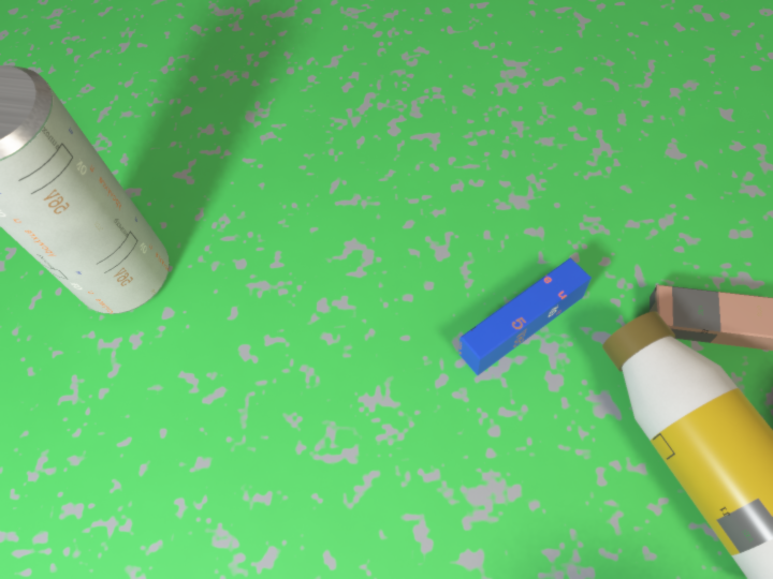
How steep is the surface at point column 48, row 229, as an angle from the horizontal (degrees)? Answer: 90°
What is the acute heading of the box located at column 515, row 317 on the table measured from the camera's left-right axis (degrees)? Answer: 36°
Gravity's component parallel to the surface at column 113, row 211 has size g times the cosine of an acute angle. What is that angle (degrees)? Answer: 0°
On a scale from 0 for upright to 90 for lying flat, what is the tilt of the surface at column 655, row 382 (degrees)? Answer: 46°
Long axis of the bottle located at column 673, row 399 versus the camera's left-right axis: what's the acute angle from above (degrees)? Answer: 64°
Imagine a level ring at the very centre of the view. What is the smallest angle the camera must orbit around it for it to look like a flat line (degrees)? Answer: 62°
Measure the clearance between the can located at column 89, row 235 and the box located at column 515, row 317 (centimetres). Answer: 16.7 centimeters
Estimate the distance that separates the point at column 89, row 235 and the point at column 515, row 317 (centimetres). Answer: 20.2 centimeters
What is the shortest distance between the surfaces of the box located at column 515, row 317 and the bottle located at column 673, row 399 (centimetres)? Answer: 2.9 centimeters
